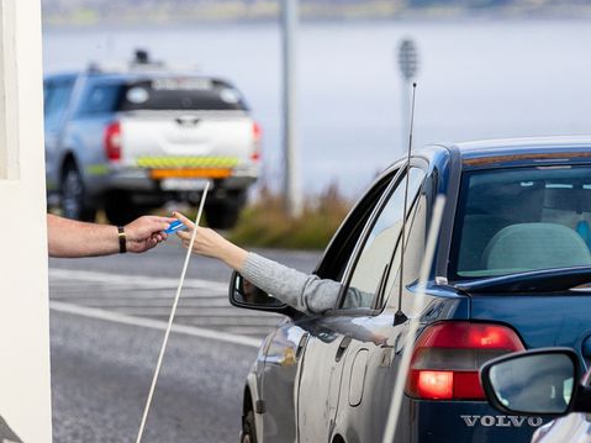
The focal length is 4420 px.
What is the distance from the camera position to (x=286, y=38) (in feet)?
191

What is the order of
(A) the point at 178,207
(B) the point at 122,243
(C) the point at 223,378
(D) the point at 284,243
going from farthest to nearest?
(A) the point at 178,207, (D) the point at 284,243, (C) the point at 223,378, (B) the point at 122,243

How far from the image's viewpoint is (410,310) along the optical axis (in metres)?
12.5

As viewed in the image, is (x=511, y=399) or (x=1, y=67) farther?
(x=1, y=67)

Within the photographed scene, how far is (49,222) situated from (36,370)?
1.39 m

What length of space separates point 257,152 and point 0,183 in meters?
47.4

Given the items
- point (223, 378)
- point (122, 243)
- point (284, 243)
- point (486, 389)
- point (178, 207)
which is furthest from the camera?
point (178, 207)

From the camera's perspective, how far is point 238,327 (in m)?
33.6

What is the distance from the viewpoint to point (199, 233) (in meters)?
14.5

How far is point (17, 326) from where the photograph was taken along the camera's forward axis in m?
12.9

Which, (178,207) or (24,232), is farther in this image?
(178,207)

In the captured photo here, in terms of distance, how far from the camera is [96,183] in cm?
5875

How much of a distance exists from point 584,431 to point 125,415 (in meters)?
16.4

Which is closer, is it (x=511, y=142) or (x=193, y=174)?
(x=511, y=142)

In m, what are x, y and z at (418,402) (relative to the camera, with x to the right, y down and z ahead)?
(0.34, 0.50, 12.12)

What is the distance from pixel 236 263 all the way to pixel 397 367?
8.44 ft

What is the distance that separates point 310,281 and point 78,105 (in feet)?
152

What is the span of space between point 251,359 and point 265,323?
395 centimetres

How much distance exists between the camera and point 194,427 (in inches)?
931

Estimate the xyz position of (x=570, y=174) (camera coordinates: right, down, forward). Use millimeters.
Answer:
(840, -143, 13506)

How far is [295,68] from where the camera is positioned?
188 ft

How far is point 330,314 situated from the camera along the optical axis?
47.3 feet

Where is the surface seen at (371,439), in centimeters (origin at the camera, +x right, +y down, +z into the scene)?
(22, 62, 1248)
